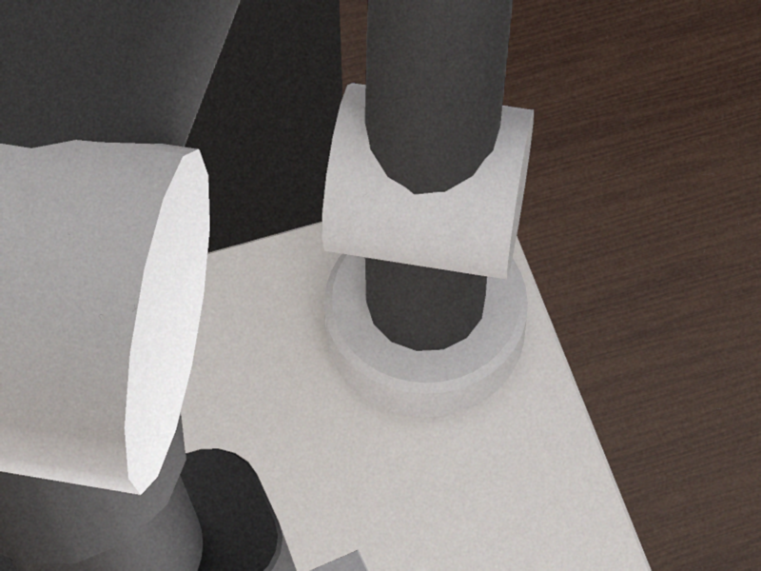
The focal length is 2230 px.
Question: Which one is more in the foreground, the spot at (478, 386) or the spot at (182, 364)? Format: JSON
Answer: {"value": "spot at (182, 364)"}

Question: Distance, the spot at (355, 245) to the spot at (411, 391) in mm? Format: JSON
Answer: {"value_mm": 121}

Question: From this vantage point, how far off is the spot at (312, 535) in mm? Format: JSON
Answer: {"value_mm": 1105}

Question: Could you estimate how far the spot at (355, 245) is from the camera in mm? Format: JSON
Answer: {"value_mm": 1014}

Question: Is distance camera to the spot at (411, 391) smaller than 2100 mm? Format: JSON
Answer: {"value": true}

